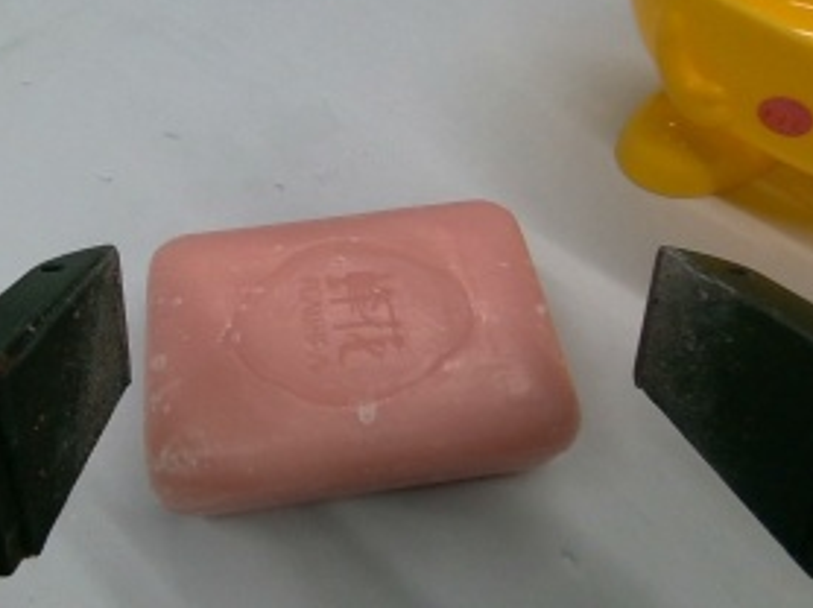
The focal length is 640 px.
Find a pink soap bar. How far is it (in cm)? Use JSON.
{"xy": [355, 352], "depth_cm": 11.4}
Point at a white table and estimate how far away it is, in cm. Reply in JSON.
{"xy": [77, 97], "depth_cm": 19.1}
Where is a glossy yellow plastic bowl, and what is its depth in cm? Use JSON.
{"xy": [793, 39], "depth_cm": 11.2}
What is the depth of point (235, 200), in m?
0.169
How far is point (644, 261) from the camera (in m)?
0.155
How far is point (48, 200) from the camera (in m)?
0.171
